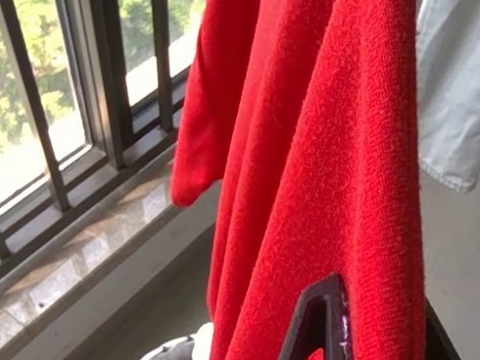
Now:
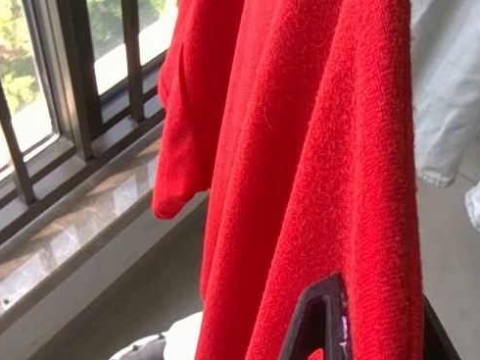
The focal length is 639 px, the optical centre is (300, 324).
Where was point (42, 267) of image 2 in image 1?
[75, 272]
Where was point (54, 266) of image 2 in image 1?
[86, 271]
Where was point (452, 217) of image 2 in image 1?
[472, 222]
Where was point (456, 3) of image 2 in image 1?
[476, 12]
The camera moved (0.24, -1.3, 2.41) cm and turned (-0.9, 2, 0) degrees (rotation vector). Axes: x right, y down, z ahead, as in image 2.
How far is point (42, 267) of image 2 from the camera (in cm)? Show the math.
In image 1: (75, 272)
Lens distortion: small
Without the rotation = (75, 272) rotated by (0.9, -2, 0) degrees = (49, 261)
Parallax in x = 49 - 42 = 7 px, too small to triangulate
Depth by eye ≈ 110.0 cm
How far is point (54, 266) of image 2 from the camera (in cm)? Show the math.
In image 1: (86, 271)
Lens distortion: small
Without the rotation = (86, 271) rotated by (0.9, -2, 0) degrees = (61, 260)
Parallax in x = 61 - 54 = 7 px, too small to triangulate
Depth by eye ≈ 110.2 cm
